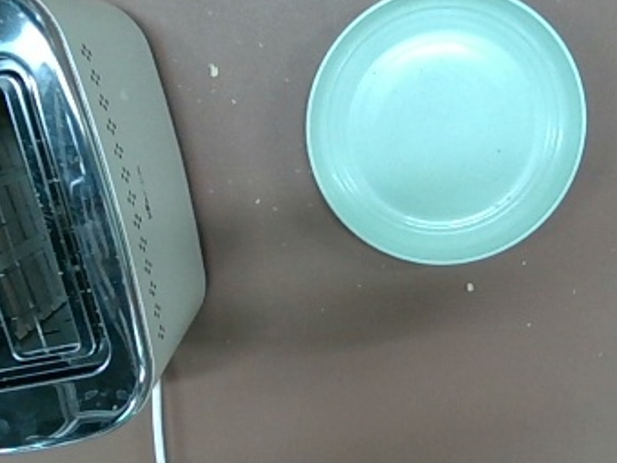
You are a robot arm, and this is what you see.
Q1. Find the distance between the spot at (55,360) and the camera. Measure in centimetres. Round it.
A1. about 38 cm

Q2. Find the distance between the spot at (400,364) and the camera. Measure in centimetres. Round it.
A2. about 57 cm

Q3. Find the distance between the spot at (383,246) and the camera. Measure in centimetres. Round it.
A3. about 52 cm

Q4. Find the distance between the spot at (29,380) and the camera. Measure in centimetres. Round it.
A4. about 38 cm

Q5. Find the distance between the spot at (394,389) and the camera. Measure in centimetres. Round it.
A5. about 57 cm

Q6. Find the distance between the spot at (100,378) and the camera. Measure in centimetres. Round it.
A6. about 38 cm

